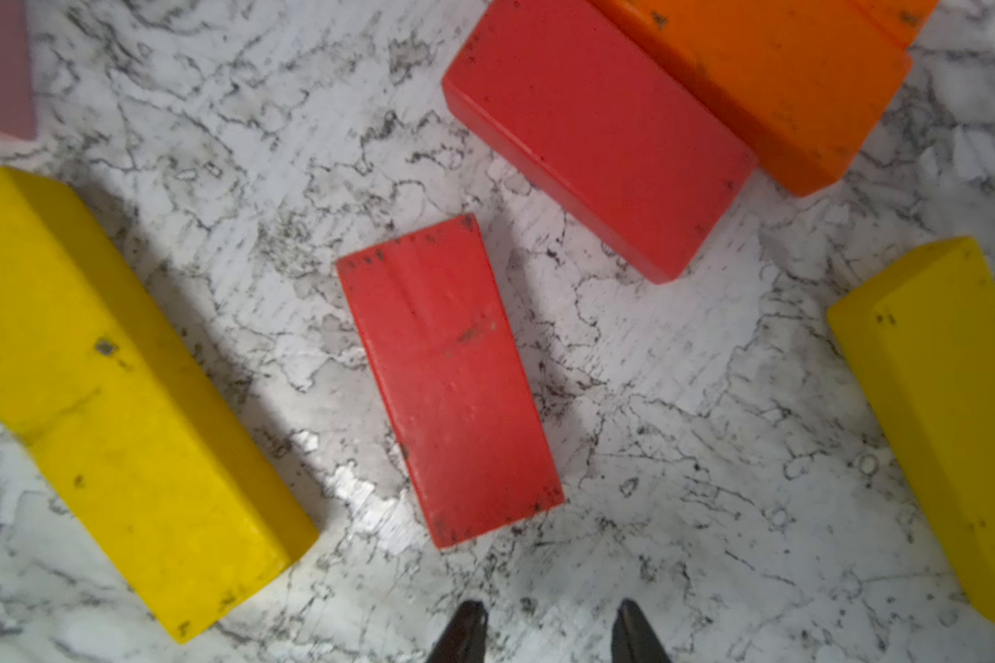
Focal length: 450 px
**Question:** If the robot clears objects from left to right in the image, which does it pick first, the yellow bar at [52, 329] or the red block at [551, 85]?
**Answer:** The yellow bar

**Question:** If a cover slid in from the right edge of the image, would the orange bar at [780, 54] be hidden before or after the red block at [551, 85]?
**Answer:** Before

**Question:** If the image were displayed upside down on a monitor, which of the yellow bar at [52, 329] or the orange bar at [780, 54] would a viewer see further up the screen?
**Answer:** The yellow bar

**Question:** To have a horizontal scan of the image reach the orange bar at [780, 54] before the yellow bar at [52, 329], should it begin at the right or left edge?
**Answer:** Right

